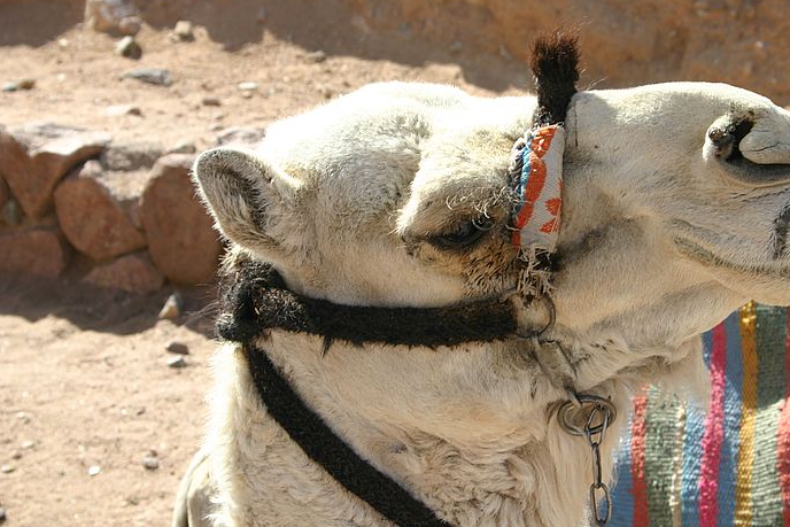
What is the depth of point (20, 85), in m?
8.539
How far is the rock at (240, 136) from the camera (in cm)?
696.9
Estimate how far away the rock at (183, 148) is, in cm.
714.5
